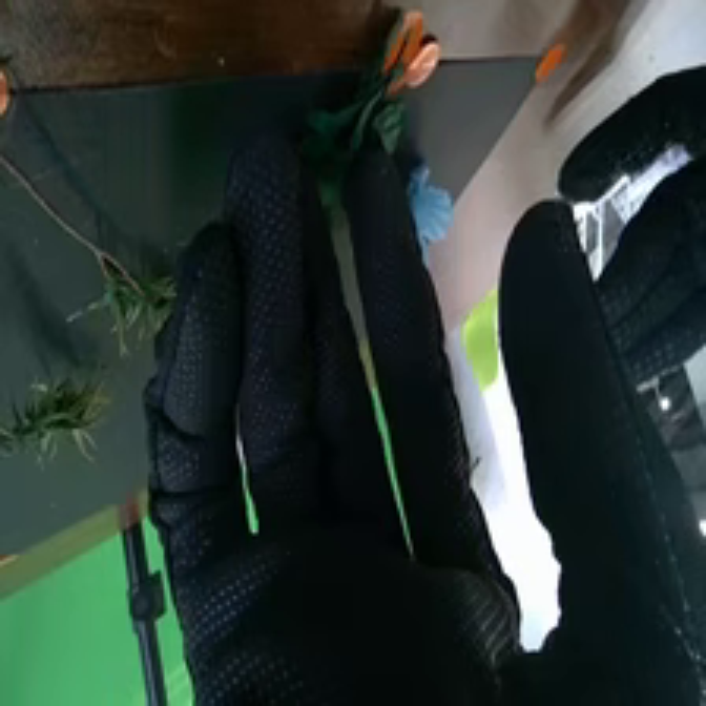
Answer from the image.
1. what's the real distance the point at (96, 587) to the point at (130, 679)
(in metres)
0.183 m
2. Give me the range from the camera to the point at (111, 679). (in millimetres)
1021 mm
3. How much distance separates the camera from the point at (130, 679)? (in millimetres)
1036 mm
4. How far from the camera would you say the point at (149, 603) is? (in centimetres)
41.9 cm
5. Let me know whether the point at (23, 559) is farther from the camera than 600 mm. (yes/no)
no
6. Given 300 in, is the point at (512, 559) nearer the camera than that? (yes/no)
yes
